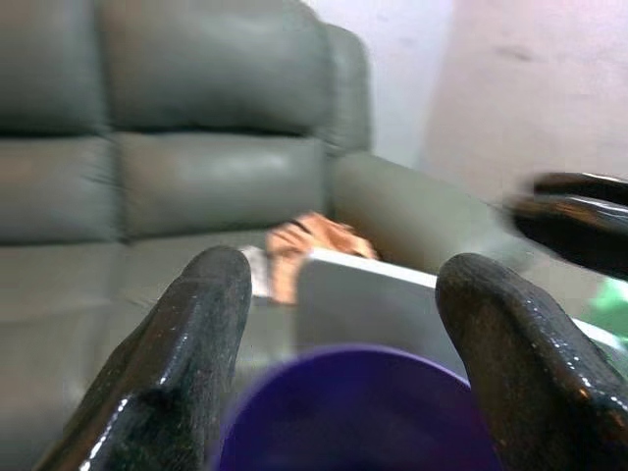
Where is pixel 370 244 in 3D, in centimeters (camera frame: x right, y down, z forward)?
(11.5, 2.5, 86.6)

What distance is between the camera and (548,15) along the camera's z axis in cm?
99.2

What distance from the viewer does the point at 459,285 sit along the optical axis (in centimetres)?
9.2

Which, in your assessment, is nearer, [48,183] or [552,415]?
[552,415]

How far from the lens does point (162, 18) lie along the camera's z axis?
0.839 meters

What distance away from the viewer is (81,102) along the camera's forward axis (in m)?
0.838

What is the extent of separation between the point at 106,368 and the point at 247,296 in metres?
0.044

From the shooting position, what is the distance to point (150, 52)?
838 millimetres

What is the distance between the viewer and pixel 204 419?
0.226 feet

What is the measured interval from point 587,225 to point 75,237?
3.038 ft

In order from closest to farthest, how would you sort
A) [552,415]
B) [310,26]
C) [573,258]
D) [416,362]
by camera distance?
1. [552,415]
2. [573,258]
3. [416,362]
4. [310,26]

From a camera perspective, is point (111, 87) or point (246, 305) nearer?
point (246, 305)

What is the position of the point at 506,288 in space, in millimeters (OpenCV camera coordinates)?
(36, 11, 76)

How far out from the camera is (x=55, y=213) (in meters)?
0.822

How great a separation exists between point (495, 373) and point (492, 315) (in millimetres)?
11

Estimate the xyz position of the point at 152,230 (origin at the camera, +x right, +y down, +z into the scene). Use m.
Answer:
(-0.365, -0.007, 0.877)

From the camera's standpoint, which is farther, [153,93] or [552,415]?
[153,93]

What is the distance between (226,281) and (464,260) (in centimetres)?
5.6

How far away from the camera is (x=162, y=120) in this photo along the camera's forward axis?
0.890m

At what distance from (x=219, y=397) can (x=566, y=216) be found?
0.145 metres

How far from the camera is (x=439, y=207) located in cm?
81.3

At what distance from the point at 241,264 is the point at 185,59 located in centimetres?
88.4

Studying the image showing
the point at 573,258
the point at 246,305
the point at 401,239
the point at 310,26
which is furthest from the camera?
the point at 310,26
